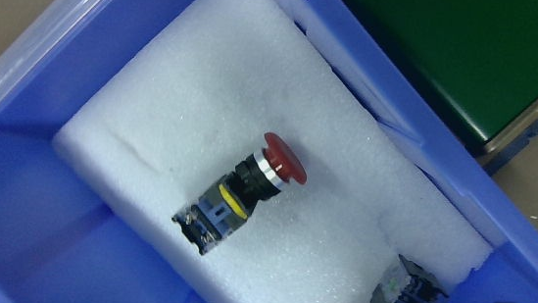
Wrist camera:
**Question:** Check the length of the red cap. [cm] Number only.
**Answer:** 3.6

